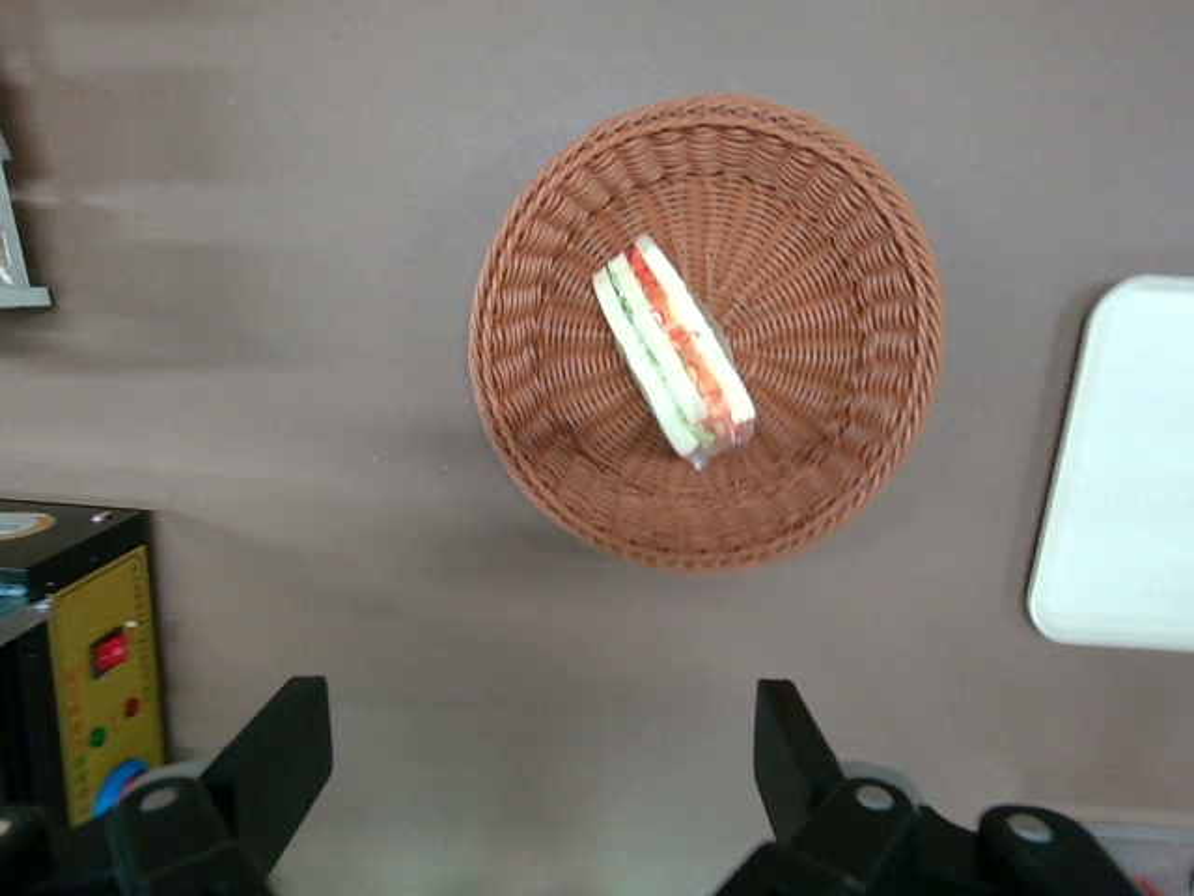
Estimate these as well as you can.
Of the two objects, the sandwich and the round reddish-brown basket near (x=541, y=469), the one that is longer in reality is the round reddish-brown basket.
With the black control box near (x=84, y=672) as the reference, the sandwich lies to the right in the picture.
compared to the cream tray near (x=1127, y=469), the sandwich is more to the left in this shot.
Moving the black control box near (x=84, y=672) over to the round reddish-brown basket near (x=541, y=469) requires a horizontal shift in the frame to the right.
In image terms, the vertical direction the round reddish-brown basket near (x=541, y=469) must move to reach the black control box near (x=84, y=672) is down.
